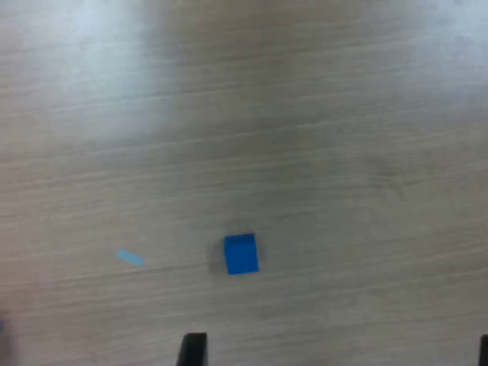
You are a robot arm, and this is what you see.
The blue cube lies at roughly 37 cm from the camera.
